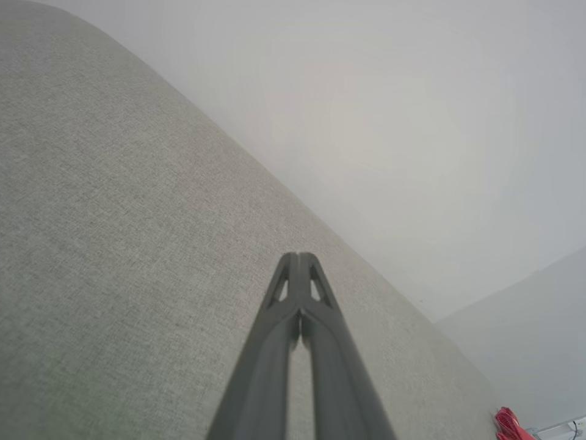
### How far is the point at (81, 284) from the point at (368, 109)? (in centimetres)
Straight line: 51.4 cm.

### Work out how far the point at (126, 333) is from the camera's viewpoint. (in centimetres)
About 17.3 cm.

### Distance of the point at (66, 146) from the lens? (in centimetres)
22.6 cm.

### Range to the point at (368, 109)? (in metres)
It's 0.545 m away.

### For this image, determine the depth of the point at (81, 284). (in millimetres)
Roughly 173 mm from the viewpoint.

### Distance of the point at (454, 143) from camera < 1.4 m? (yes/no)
Yes.

